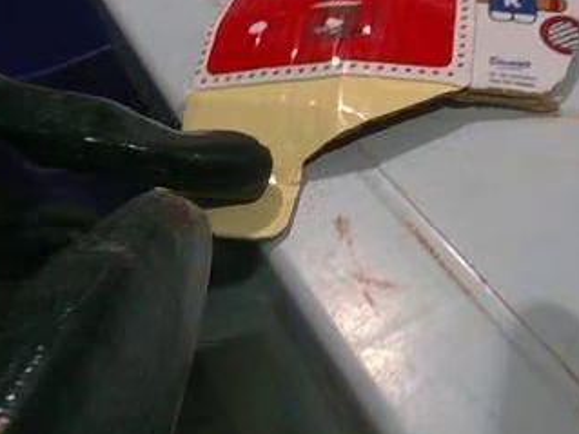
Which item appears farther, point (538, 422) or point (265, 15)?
point (265, 15)

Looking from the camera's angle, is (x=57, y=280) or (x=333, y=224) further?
(x=333, y=224)

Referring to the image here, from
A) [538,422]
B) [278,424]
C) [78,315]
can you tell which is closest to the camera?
[78,315]

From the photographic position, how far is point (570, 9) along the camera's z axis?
0.674 ft

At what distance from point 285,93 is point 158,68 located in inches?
2.30

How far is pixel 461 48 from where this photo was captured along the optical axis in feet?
0.660

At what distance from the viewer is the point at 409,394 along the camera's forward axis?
14.1 centimetres

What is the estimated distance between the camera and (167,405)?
0.294ft

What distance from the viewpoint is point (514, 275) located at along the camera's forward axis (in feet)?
0.516

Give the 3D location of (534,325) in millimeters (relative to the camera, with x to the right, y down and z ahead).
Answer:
(50, 22, 147)

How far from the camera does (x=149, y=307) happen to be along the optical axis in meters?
0.081

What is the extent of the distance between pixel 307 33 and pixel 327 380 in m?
0.106

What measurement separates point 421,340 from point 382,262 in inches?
0.94

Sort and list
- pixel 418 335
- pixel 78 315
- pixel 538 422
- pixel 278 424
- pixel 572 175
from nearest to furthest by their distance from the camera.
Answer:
1. pixel 78 315
2. pixel 538 422
3. pixel 418 335
4. pixel 572 175
5. pixel 278 424

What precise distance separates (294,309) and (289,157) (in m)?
0.045

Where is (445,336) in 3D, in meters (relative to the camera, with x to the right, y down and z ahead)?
(0.032, 0.025, 0.150)

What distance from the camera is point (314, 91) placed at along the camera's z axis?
20.0 centimetres

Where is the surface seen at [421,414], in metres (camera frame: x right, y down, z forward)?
(0.025, 0.037, 0.137)

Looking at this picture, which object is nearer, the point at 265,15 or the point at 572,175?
the point at 572,175

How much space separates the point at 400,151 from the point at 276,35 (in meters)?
0.056

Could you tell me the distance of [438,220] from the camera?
0.569 ft

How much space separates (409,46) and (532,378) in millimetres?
104

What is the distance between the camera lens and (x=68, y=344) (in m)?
0.067
